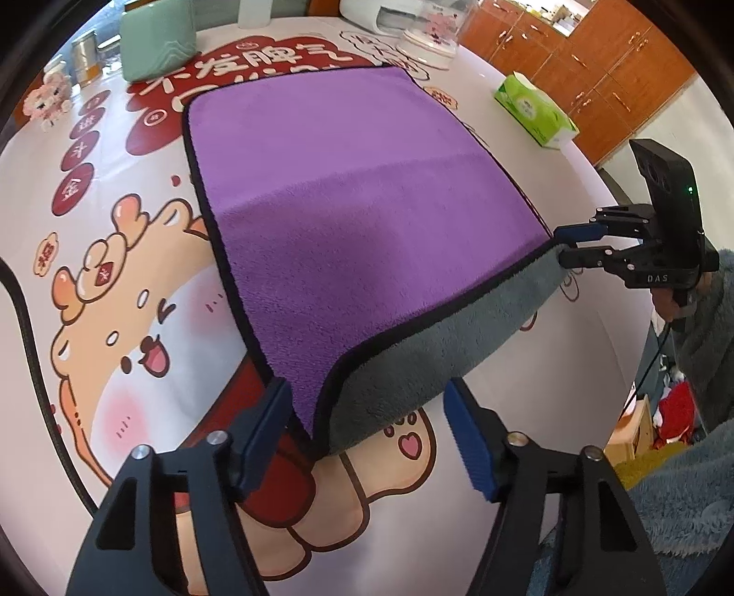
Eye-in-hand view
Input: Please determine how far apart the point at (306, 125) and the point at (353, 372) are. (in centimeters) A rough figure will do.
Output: 20 cm
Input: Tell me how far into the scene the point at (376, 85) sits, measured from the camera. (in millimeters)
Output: 252 mm
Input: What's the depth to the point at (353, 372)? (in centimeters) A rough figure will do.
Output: 13 cm
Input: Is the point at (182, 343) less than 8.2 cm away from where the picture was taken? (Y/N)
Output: N
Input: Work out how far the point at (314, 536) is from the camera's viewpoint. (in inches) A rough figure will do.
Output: 5 in
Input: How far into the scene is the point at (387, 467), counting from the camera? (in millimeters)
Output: 142 mm
